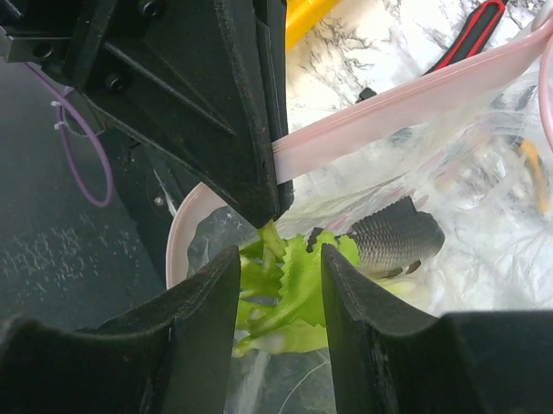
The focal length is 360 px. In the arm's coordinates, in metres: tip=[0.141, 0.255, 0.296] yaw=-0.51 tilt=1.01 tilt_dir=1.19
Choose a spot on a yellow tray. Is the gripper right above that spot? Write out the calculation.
Yellow tray: pixel (311, 3)
Going straight down, the gripper lands at: (279, 250)
Gap right in the image ≈ -0.016 m (as if seen from straight overhead; perspective puts the point's pixel right of the landing spot)
Gap up in the image ≈ 0.270 m
Image right, in the arm's axes = (cos(yaw), sin(yaw)) = (cos(-0.51), sin(-0.51)) = (0.873, -0.488)
Image up, in the arm's axes = (-sin(yaw), cos(yaw)) = (0.488, 0.873)
Move = gap right × image right + gap up × image up = -0.016 × (0.873, -0.488) + 0.270 × (0.488, 0.873) = (0.118, 0.244) m
New position = tip + move = (0.141, 0.255) + (0.118, 0.244) = (0.259, 0.499) m
Distance to move = √(0.118² + 0.244²) = 0.271 m
Lined up (within 0.02 m)? 0.271 ≥ 0.02, so no
